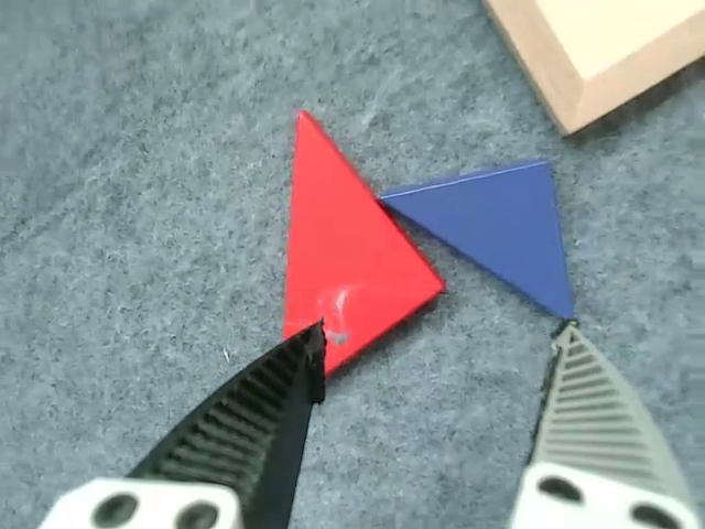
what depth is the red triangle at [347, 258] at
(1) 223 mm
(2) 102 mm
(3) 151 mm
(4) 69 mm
3

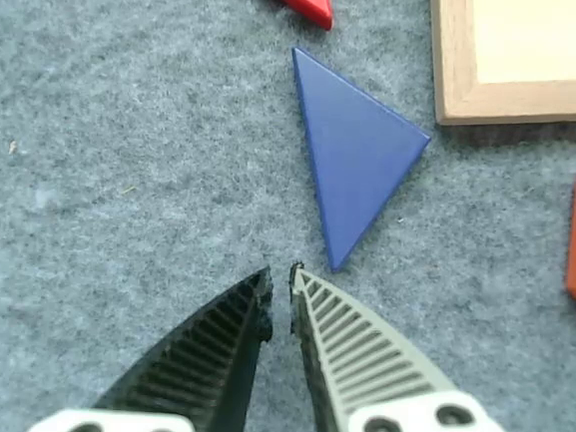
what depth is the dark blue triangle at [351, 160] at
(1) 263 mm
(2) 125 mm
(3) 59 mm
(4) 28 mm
2

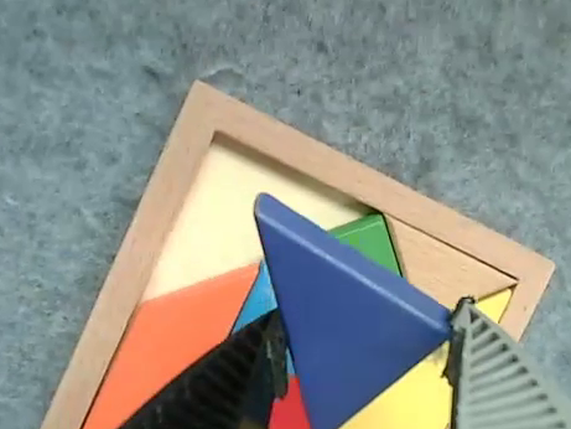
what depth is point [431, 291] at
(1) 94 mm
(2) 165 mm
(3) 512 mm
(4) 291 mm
2

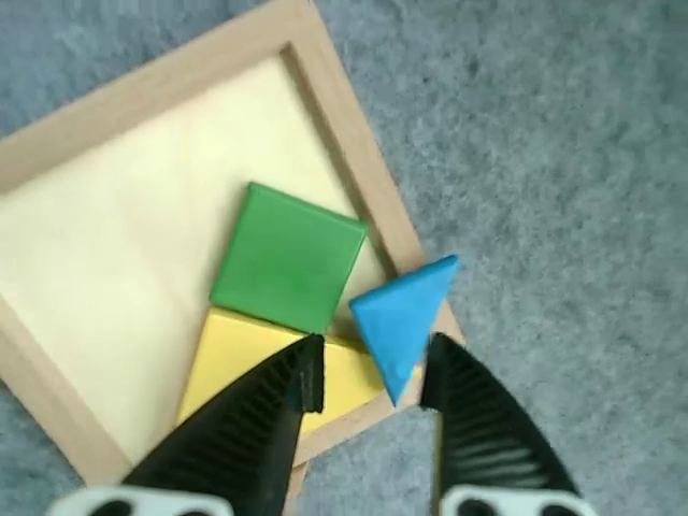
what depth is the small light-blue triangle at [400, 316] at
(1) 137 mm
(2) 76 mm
1

